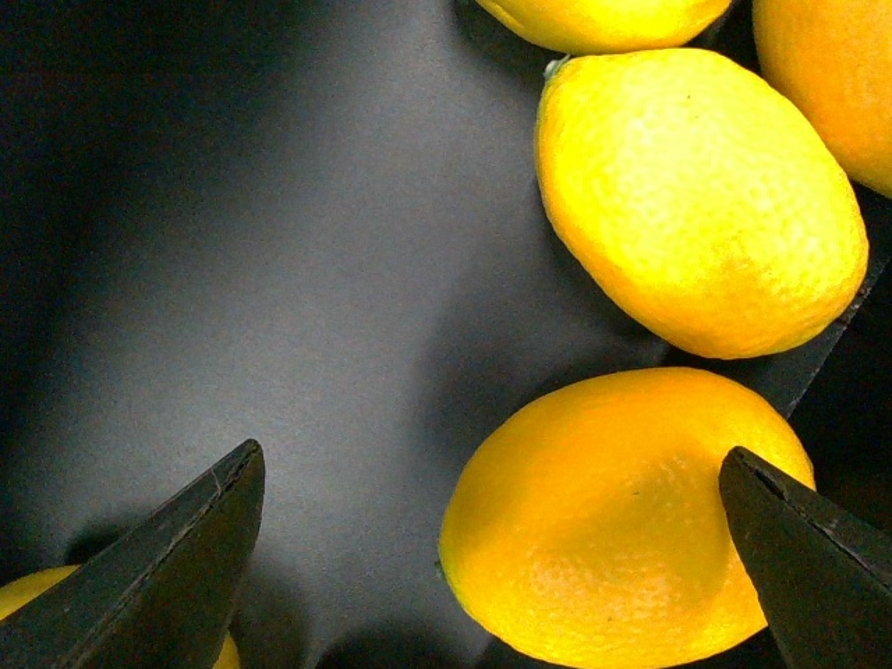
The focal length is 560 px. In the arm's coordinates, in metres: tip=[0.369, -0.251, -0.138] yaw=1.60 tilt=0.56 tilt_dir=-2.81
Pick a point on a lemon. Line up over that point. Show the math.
Lemon: pixel (691, 188)
Going straight down, the gripper lands at: (499, 446)
Error right in the image ≈ 0.037 m
Error up in the image ≈ 0.052 m
Image right, in the arm's axes = (cos(yaw), sin(yaw)) = (cos(1.60), sin(1.60)) = (-0.029, 1.000)
Image up, in the arm's axes = (-sin(yaw), cos(yaw)) = (-1.000, -0.029)
Move = error right × image right + error up × image up = 0.037 × (-0.029, 1.000) + 0.052 × (-1.000, -0.029) = (-0.053, 0.035) m
Target = tip + move = (0.369, -0.251) + (-0.053, 0.035) = (0.316, -0.216) m
Length of the move = √((-0.053)² + 0.035²) = 0.064 m
Already lined up (within 0.02 m)? 0.064 ≥ 0.02, so no
